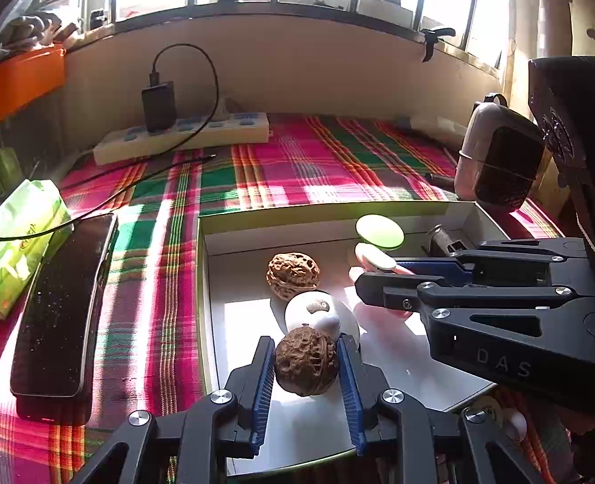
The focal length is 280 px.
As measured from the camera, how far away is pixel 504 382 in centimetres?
5.7

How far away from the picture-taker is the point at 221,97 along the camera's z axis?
37.1 cm

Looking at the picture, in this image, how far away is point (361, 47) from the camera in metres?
0.410

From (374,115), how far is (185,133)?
1.220 feet

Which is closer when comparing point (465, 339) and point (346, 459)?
point (465, 339)

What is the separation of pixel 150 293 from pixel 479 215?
0.927 feet

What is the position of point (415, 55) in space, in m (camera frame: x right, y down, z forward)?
(0.231, -0.385, 0.427)

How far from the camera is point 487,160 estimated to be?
0.245 m

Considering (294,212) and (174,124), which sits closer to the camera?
(294,212)

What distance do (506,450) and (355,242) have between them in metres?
0.181

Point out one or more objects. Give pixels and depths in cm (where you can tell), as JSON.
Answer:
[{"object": "green tissue pack", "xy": [6, 247]}, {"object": "shallow white box", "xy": [212, 310]}, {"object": "brown walnut", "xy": [306, 361], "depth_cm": 9.9}, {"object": "black phone", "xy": [62, 310]}, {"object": "power strip", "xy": [181, 138], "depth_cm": 32.6}]

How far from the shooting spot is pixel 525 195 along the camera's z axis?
0.265m

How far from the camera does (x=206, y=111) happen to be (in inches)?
17.00

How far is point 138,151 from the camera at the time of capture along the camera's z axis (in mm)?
318

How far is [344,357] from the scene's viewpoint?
0.097 m

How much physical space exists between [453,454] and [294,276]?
11.9 cm

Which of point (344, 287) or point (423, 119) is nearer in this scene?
point (344, 287)

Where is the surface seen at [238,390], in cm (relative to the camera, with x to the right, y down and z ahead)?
(-2.0, 4.8, 7.8)
